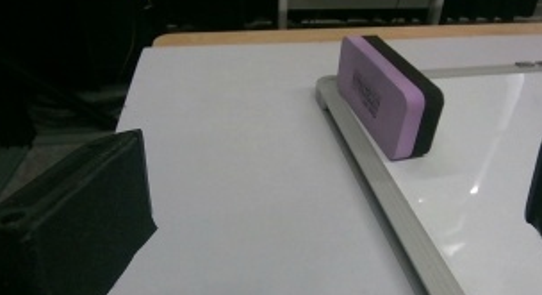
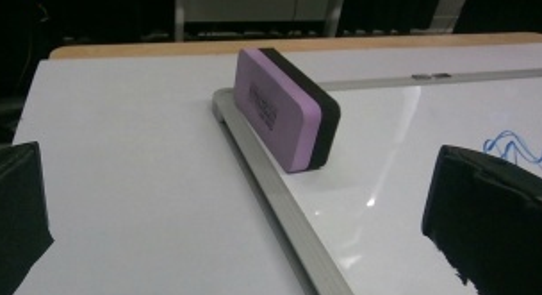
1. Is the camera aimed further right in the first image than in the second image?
no
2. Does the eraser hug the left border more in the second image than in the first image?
yes
